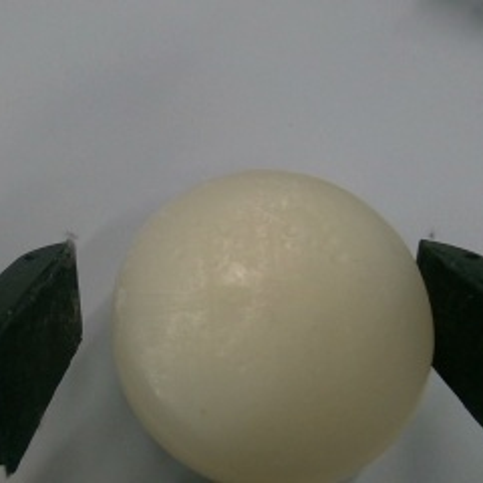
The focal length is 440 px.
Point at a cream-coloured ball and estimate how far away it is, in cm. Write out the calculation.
Pixel: (274, 327)
Opposite edges: (113, 327), (431, 327)
Apparent size = 431 − 113 = 318 px
Physical size ≈ 5.8 cm
Depth = focal length × physical size ÷ apparent size = 440 × 5.8 ÷ 318 = 8.0 cm
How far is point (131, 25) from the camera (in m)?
0.162
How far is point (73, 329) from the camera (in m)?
0.094
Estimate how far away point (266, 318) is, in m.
0.081
